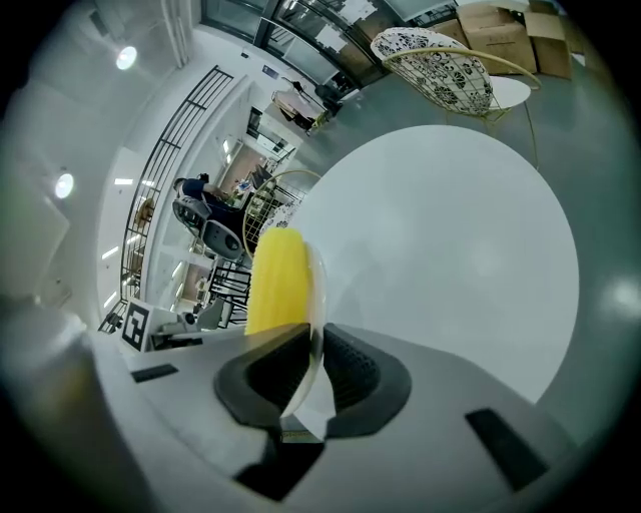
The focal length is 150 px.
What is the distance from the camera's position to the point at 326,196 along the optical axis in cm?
30.9

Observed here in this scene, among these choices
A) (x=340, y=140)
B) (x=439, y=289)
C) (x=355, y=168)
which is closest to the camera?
(x=439, y=289)

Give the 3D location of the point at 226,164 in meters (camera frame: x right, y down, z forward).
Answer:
(-3.258, -3.128, 4.371)

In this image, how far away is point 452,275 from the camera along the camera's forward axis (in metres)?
0.11

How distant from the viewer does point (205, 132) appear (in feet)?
9.07

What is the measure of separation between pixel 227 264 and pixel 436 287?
3659 millimetres

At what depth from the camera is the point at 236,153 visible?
441.6 cm

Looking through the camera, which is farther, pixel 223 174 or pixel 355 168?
pixel 223 174

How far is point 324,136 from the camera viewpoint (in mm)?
2779

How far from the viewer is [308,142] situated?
3.30 meters

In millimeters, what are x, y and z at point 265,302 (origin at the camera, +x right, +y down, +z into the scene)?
(-45, 40, 119)

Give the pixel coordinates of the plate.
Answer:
(317,292)

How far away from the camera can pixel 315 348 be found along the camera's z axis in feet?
0.33

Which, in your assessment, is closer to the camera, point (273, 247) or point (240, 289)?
point (273, 247)

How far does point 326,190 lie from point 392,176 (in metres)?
0.15

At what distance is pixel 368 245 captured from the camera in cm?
19.3

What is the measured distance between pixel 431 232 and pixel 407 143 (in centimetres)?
15.8

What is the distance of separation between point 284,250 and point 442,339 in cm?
15.2
